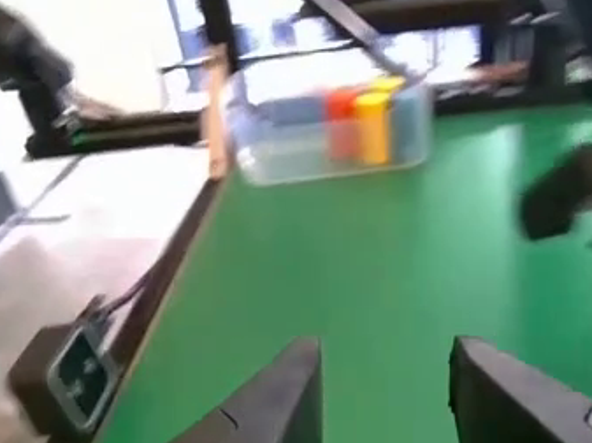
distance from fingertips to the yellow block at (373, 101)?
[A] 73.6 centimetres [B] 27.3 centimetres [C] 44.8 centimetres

C

